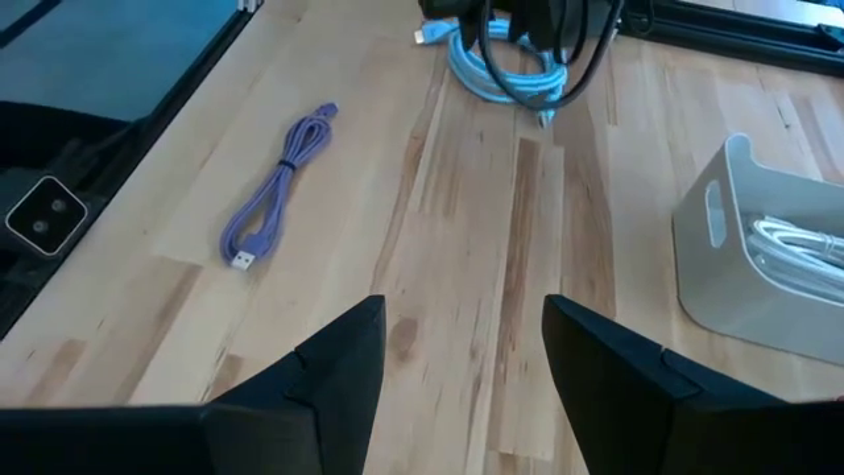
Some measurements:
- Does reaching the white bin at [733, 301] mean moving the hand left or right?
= right
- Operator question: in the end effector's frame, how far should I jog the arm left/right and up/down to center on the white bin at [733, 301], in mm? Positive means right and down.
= 194, 85
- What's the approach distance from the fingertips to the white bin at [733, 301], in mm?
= 158
